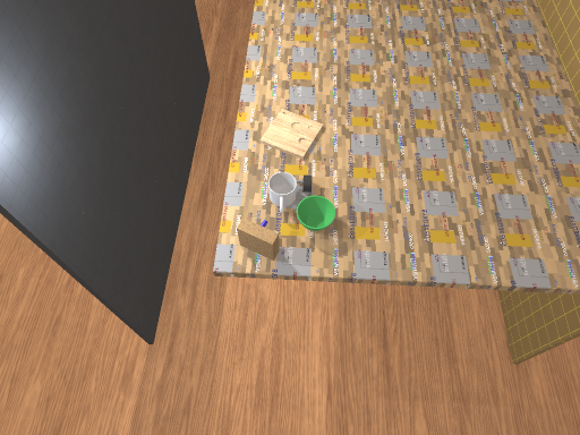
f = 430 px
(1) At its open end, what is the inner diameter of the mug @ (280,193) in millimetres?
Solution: 70 mm
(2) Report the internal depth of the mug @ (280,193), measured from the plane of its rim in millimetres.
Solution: 52 mm
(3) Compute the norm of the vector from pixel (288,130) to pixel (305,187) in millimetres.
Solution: 221 mm
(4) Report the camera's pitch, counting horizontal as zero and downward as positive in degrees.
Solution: 59°
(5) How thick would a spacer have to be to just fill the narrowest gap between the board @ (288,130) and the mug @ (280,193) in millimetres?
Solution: 101 mm
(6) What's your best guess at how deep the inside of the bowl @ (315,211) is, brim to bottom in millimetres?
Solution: 50 mm
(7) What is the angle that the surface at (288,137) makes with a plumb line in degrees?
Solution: 90°
